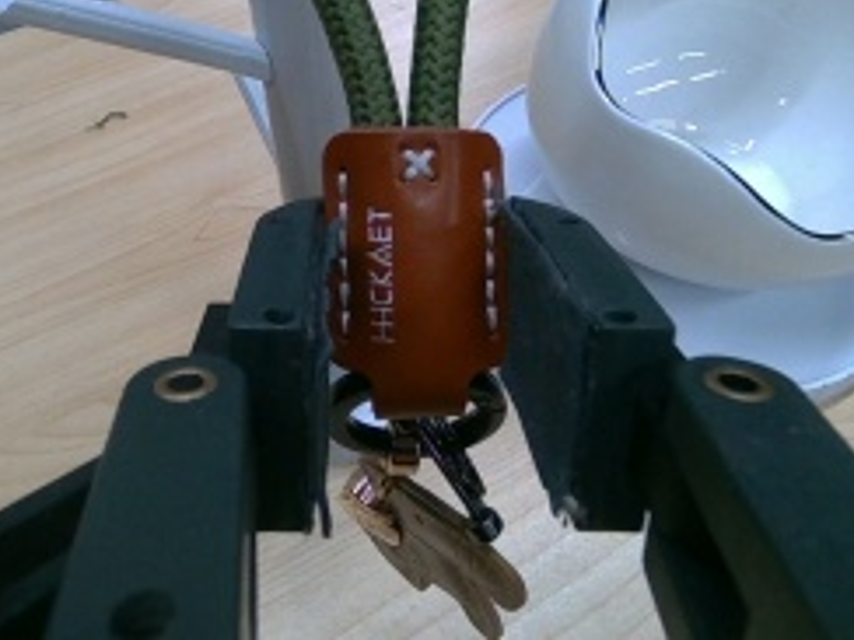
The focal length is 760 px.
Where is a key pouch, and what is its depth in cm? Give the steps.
Location: (414, 176)
Endpoints: (413, 132), (421, 415)
Apparent size = √((421 - 413)² + (415 - 132)²) = 283 px
Physical size ≈ 3.6 cm
Distance from the camera = focal length · physical size / apparent size = 760 · 3.6 / 283 = 9.7 cm
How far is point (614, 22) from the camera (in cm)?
28.0
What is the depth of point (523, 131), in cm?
32.0
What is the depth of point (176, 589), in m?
0.050
